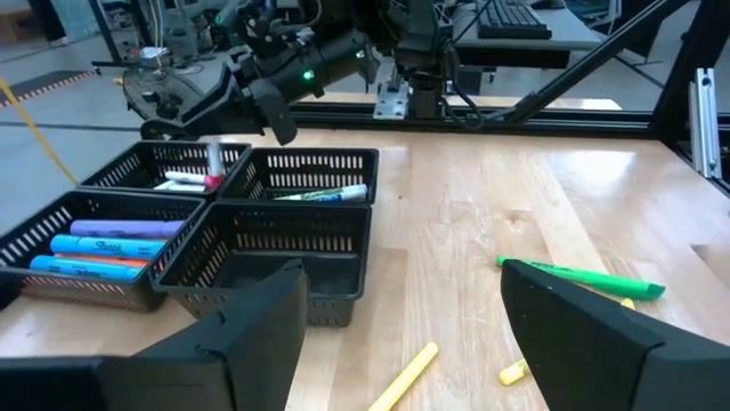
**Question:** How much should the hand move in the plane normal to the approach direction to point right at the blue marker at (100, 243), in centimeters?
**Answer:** left: 25.5 cm, then down: 8.8 cm

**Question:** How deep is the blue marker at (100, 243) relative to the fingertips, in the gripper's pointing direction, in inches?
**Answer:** 8.1 in

